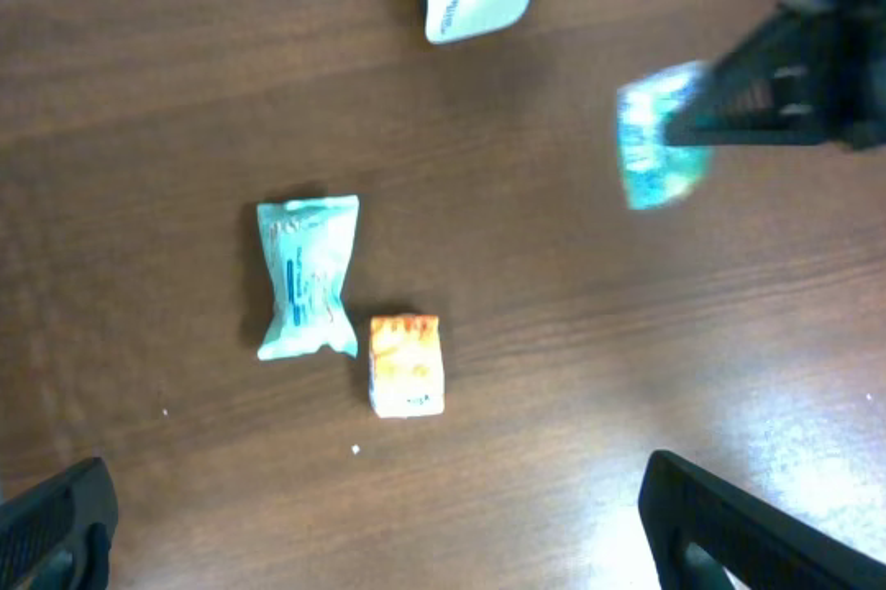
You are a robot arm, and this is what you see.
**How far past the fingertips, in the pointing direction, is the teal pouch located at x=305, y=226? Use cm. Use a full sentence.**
Only counting the approach direction, the teal pouch located at x=305, y=226 is forward of the fingertip plane by 30.6 cm.

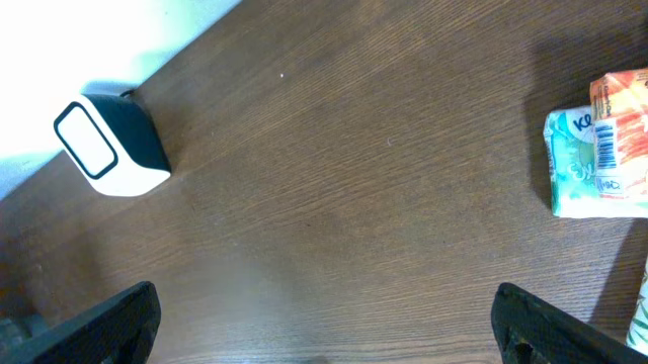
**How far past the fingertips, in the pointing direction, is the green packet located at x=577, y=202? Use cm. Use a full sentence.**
Only counting the approach direction, the green packet located at x=577, y=202 is forward of the fingertip plane by 12.3 cm.

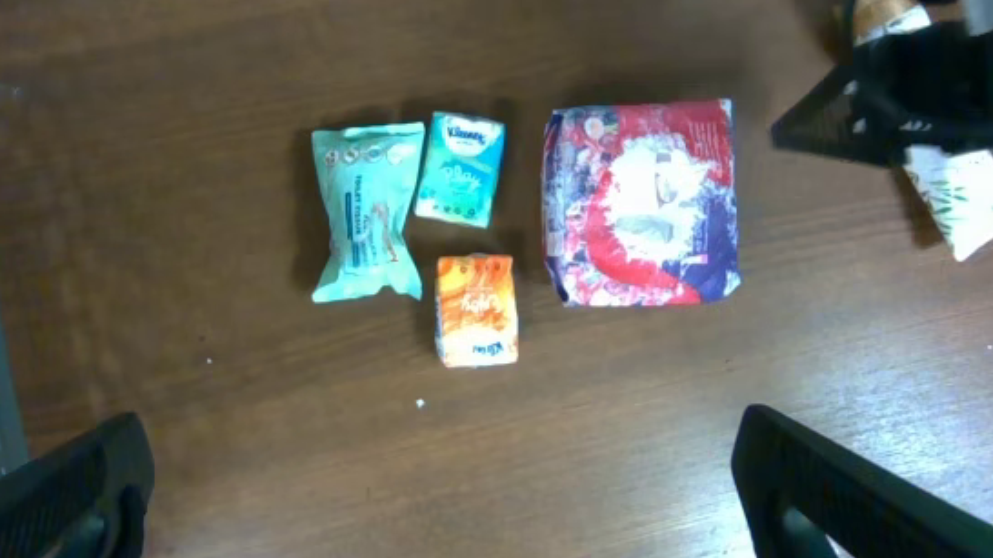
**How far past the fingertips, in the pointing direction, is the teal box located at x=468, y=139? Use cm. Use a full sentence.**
Only counting the approach direction, the teal box located at x=468, y=139 is forward of the fingertip plane by 32.9 cm.

